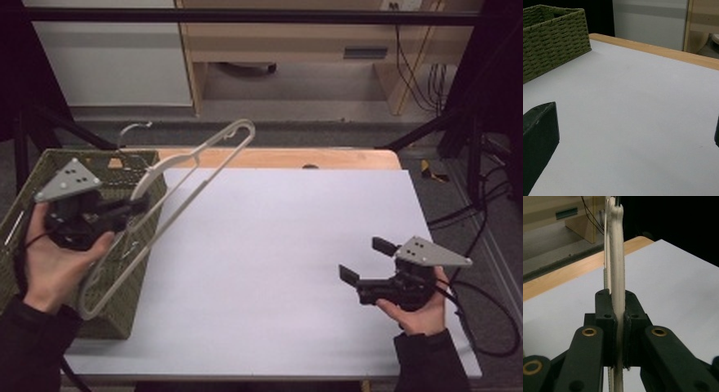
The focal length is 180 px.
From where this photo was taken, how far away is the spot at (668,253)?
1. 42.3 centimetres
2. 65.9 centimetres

2

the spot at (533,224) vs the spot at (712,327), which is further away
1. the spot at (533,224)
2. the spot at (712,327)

1

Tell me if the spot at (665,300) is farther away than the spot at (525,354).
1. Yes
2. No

1

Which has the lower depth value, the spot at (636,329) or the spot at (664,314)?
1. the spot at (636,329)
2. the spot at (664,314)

1

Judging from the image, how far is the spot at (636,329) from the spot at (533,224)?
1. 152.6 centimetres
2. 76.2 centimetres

1

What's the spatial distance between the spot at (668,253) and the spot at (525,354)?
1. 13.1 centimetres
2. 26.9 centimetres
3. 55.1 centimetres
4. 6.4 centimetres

3

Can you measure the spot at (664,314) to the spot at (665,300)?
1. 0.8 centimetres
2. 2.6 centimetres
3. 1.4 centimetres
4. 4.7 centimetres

4

